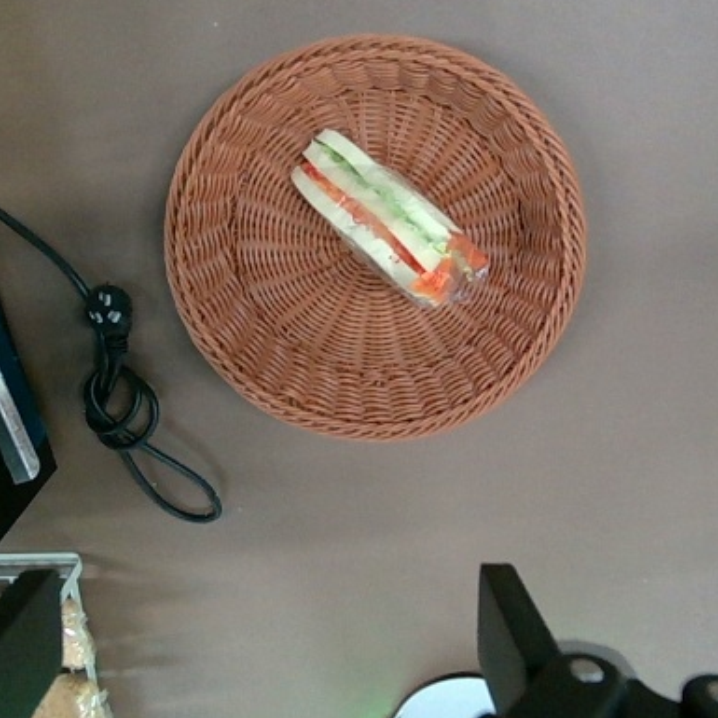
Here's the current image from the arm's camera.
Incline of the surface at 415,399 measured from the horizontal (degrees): 52
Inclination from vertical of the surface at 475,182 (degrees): 84
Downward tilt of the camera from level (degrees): 67
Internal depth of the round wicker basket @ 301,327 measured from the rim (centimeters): 4.2
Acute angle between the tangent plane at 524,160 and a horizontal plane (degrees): 61
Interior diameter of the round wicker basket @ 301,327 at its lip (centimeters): 27.4
